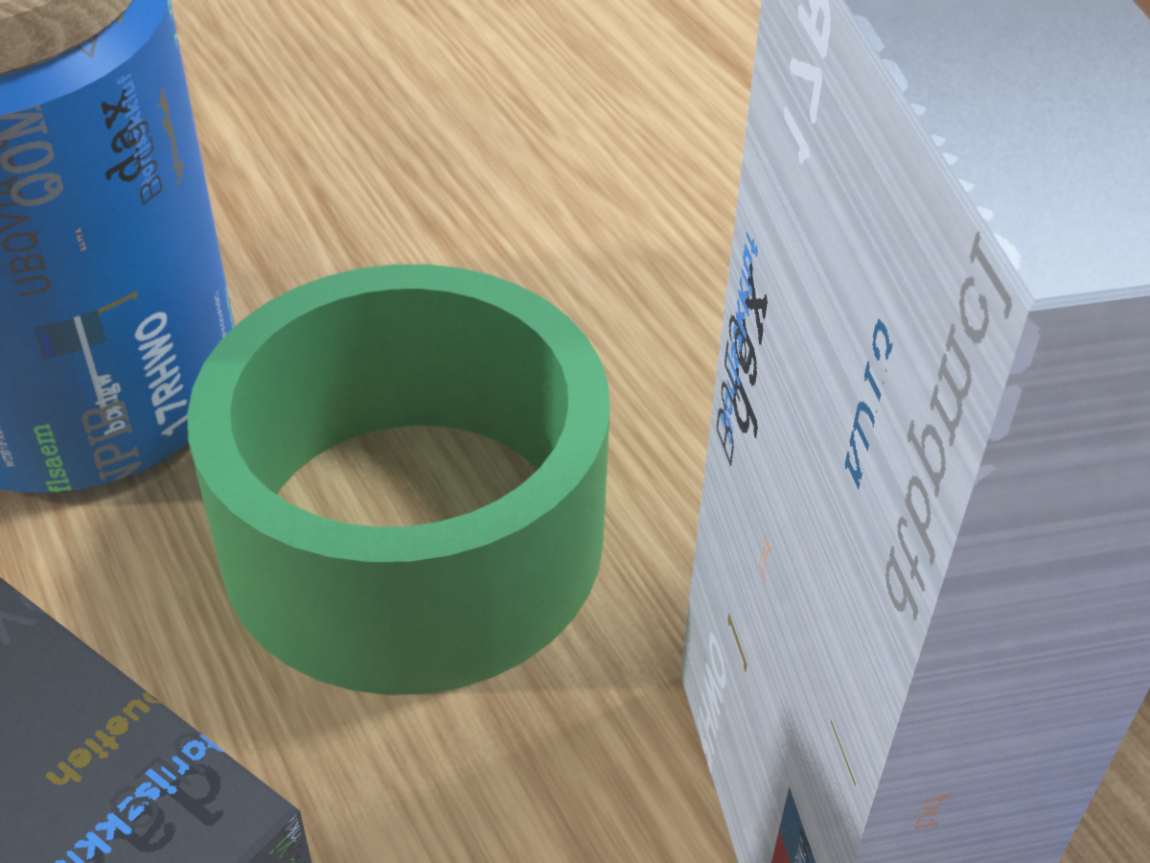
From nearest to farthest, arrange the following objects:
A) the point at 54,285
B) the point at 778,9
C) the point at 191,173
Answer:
the point at 778,9 → the point at 54,285 → the point at 191,173

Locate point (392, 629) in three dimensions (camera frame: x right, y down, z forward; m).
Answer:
(-0.039, 0.043, 0.320)

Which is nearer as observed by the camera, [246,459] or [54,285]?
[54,285]

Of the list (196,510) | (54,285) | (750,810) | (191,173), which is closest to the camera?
(750,810)

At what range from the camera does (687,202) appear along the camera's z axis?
466 millimetres

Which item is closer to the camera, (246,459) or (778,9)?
(778,9)

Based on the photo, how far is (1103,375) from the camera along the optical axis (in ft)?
0.519

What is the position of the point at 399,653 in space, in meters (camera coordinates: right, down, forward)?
(-0.039, 0.049, 0.326)

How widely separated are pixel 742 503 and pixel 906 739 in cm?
7.0

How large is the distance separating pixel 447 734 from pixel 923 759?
144mm

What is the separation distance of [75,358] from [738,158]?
0.231 metres

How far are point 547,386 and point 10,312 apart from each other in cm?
12.3

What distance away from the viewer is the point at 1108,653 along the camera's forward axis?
20.1cm

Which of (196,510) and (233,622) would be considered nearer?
(233,622)

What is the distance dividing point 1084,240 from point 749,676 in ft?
0.464

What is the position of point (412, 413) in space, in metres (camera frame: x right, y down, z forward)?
(-0.043, -0.005, 0.393)

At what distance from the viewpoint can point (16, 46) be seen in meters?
0.291

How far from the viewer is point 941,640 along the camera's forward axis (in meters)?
0.189

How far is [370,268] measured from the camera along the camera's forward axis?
0.367 m

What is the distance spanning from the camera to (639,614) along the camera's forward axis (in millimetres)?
355

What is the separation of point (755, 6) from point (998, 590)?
40.6cm

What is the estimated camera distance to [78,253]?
32.4cm

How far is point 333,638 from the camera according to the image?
325 millimetres
